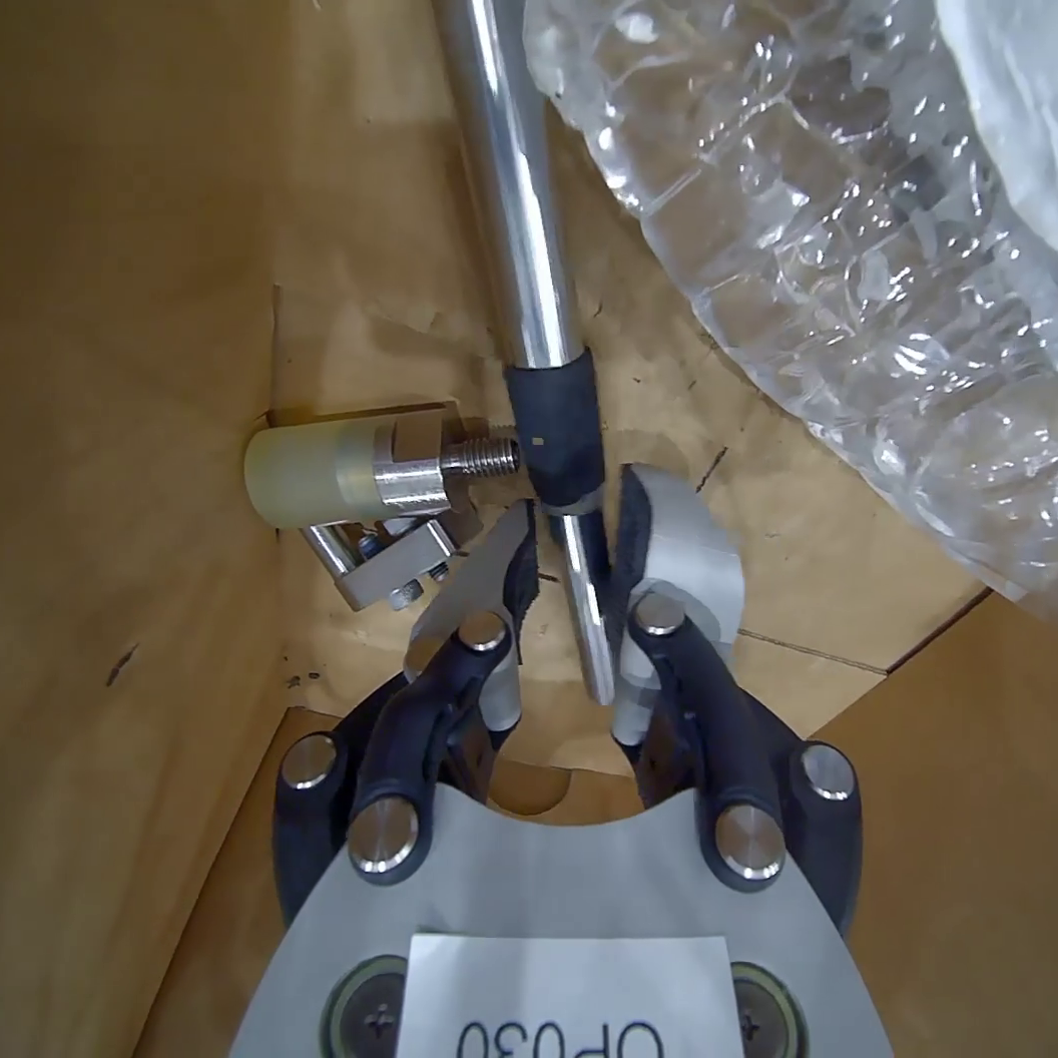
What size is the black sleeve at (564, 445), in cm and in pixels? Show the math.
True span ≈ 3.3 cm
Edge pixels: (548, 368), (579, 512)
Span in pixels = √((579 − 548)² + (512 − 368)²) = 147 px
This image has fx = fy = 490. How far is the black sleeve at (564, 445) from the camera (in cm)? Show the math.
Distance = focal length × true span ÷ span in pixels = 490 × 3.3 ÷ 147 = 11.0 cm
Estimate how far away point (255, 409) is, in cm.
11.2
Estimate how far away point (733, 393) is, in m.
0.12
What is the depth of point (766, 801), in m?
0.06
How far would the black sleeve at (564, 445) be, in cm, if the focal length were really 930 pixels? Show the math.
Distance = focal length × true span ÷ span in pixels = 930 × 3.3 ÷ 147 = 20.9 cm
